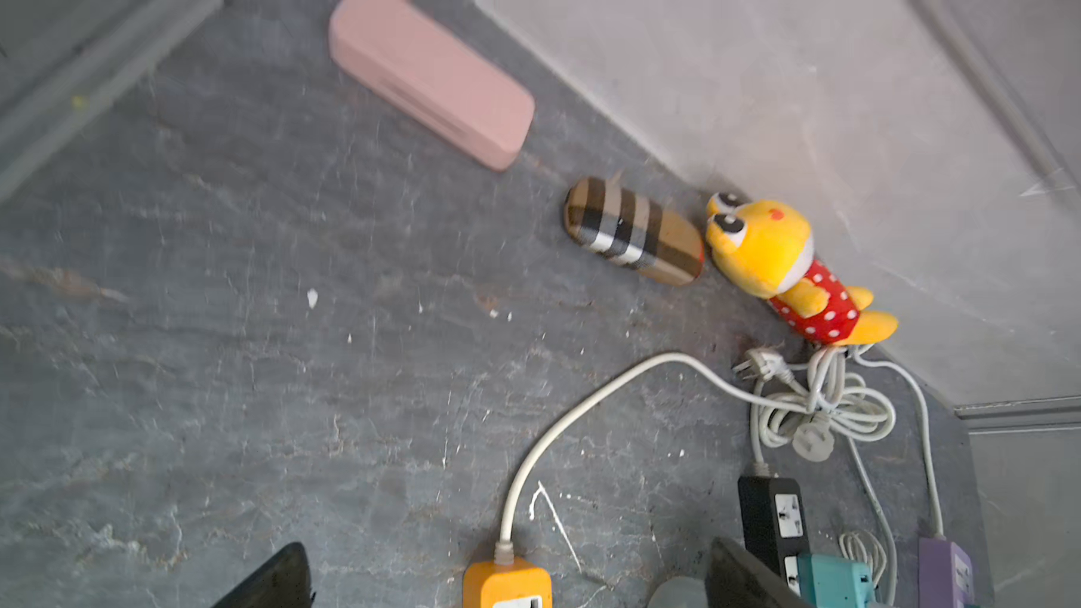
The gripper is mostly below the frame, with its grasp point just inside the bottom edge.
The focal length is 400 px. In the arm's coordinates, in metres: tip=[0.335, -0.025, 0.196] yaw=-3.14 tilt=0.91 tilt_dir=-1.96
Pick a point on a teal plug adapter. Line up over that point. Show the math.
Teal plug adapter: pixel (838, 588)
Where the gripper would land: (380, 526)
Gap right in the image ≈ 0.361 m
Gap up in the image ≈ -0.050 m
Image right, in the arm's axes = (cos(yaw), sin(yaw)) = (cos(-3.14), sin(-3.14)) = (-1.000, -0.002)
Image up, in the arm's axes = (-sin(yaw), cos(yaw)) = (0.002, -1.000)
Move = gap right · image right + gap up · image up = 0.361 · (-1.000, -0.002) + (-0.050) · (0.002, -1.000) = (-0.361, 0.049) m
Target = tip + move = (0.335, -0.025) + (-0.361, 0.049) = (-0.026, 0.024) m
Length of the move = √((-0.361)² + 0.049²) = 0.364 m
Lined up before moving (within 0.02 m)? 0.364 ≥ 0.02, so no
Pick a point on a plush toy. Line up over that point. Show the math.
Plush toy: pixel (758, 234)
Where the gripper would land: (380, 526)
Gap right in the image ≈ 0.325 m
Gap up in the image ≈ 0.245 m
Image right, in the arm's axes = (cos(yaw), sin(yaw)) = (cos(-3.14), sin(-3.14)) = (-1.000, -0.002)
Image up, in the arm's axes = (-sin(yaw), cos(yaw)) = (0.002, -1.000)
Move = gap right · image right + gap up · image up = 0.325 · (-1.000, -0.002) + 0.245 · (0.002, -1.000) = (-0.325, -0.246) m
Target = tip + move = (0.335, -0.025) + (-0.325, -0.246) = (0.010, -0.271) m
Length of the move = √((-0.325)² + (-0.246)²) = 0.408 m
Lined up before moving (within 0.02 m)? 0.408 ≥ 0.02, so no
